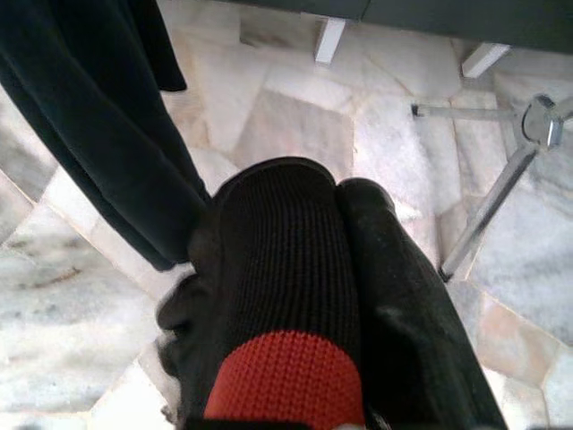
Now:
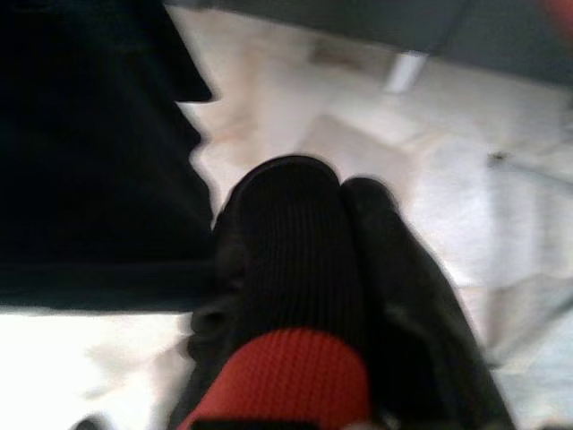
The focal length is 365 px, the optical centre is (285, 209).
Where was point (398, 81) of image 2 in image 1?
[325, 53]
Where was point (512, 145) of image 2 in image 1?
[428, 95]
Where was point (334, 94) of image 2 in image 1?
[270, 70]
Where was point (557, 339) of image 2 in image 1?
[489, 247]
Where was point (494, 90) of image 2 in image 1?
[405, 51]
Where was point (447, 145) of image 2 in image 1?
[375, 102]
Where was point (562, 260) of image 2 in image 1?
[482, 183]
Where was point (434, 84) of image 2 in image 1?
[355, 51]
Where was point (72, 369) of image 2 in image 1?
[66, 370]
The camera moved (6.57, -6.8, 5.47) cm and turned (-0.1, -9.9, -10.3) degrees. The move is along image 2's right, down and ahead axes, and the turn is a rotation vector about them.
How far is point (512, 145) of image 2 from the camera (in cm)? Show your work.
Same point in image 1: (428, 95)
Lens distortion: small
Corrected for the turn = (428, 95) rotated by (0.1, 9.9, 10.3) degrees = (527, 120)
Shift in y = 120 - 145 = -25 px
Pixels from centre = 120 - 209 = -89 px
Depth = (focal length * move down - pixels from centre * move ahead) / shift = (365 * (-6.8) - (-89) * 5.47) / (-25) = (-2482 - (-486.83)) / (-25) = -1995.17 / (-25) = 79.8 cm
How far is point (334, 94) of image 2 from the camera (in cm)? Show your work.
Same point in image 1: (270, 70)
Lens distortion: small
Corrected for the turn = (270, 70) rotated by (0.1, 9.9, 10.3) degrees = (359, 73)
Shift in x = 359 - 334 = 25 px
Pixels from centre = 359 - 285 = 74 px
Depth = (focal length * move right - pixels from centre * move ahead) / shift = (365 * 6.57 - 74 * 5.47) / 25 = (2398.05 - 404.78) / 25 = 1993.27 / 25 = 79.7 cm
